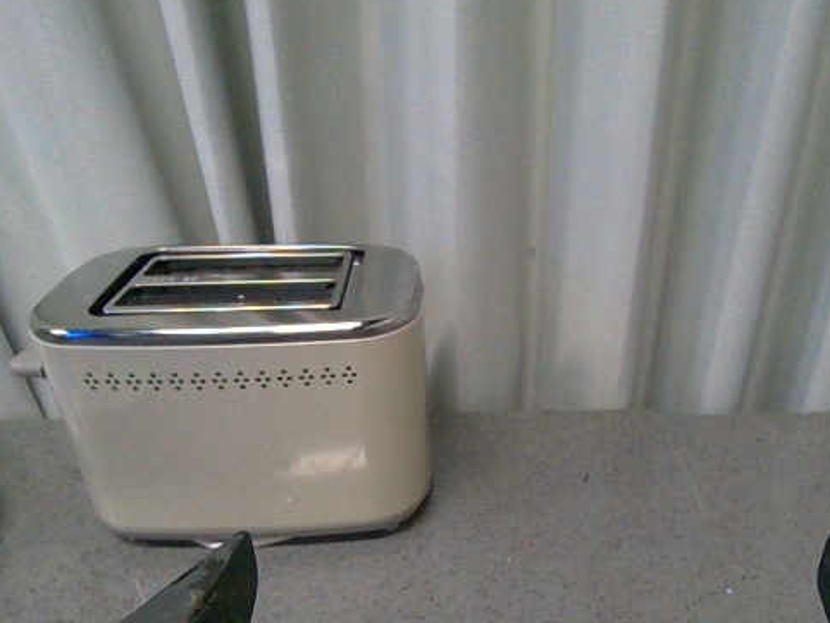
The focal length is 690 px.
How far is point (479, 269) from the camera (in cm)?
62.1
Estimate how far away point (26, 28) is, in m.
0.484
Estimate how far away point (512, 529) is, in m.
0.523
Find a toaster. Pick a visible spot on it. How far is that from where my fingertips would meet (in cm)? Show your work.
Where the fingertips would meet: at (521, 551), depth ≈ 10.0 cm
Toaster: at (238, 384), depth ≈ 42.9 cm
Forward = object depth - fingertip depth = 42.9 - 10.0 = 32.9 cm
Right of the fingertips ≈ -15.2 cm
Down from the fingertips ≈ -3.1 cm
Distance = √(forward² + right² + down²) = √(32.9² + (-15.2)² + (-3.1)²) = 36.4 cm
